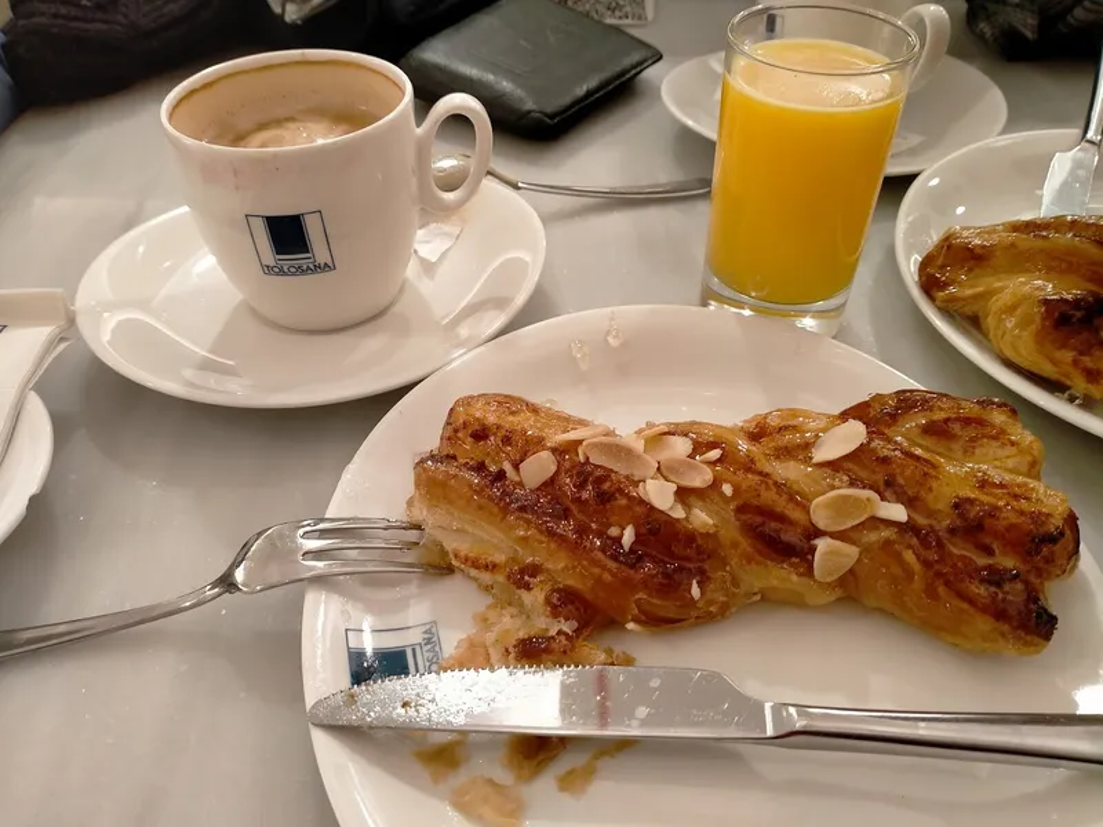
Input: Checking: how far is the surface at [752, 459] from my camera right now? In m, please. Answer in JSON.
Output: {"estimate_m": 0.286}
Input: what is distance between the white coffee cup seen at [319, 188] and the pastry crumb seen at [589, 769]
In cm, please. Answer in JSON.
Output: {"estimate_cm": 18.5}
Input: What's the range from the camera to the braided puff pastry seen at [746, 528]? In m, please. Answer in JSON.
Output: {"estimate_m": 0.278}
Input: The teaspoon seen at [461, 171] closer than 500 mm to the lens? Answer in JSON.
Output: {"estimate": true}
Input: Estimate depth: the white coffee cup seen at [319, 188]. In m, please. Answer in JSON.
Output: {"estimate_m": 0.320}
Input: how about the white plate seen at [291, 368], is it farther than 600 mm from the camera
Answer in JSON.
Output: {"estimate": false}
